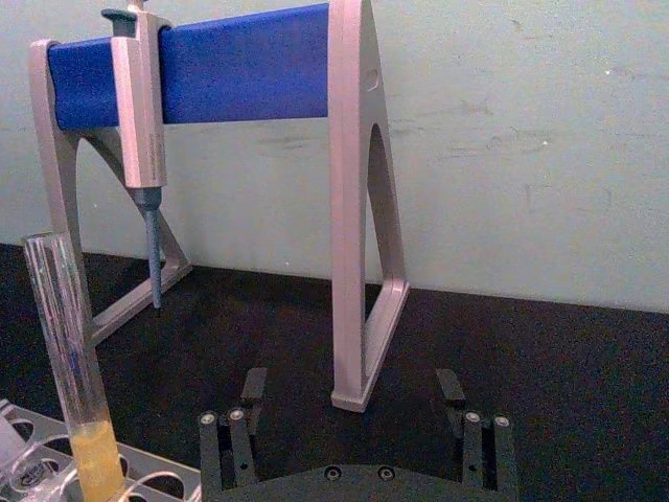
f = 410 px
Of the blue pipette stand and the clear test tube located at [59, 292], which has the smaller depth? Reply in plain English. Of the blue pipette stand and the clear test tube located at [59, 292], the one in front from the camera's view is the clear test tube.
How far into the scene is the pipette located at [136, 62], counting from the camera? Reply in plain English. The pipette located at [136, 62] sits 27.7 cm from the camera.
